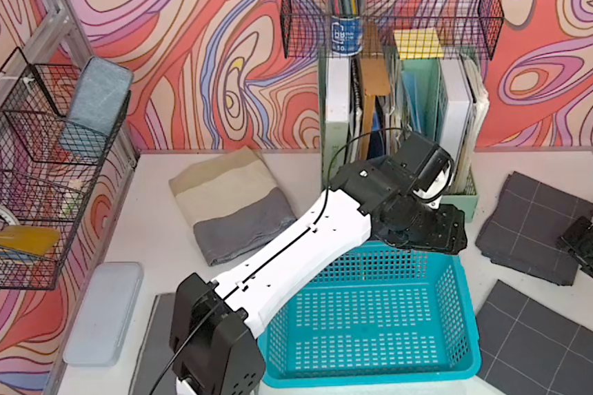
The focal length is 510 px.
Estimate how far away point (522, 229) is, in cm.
106.1
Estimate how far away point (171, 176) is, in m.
1.173
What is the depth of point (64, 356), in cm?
88.3
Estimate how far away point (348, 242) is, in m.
0.569
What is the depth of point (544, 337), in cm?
91.8
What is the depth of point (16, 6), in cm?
85.0
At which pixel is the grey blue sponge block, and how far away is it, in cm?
(102, 90), 82.2 cm
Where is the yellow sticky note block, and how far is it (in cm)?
(410, 43), 93.1 cm
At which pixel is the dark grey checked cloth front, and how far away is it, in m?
(557, 369), 0.884 m
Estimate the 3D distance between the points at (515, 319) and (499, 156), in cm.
44.9
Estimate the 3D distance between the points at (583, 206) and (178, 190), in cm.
90.5
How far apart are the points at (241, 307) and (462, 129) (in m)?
0.648
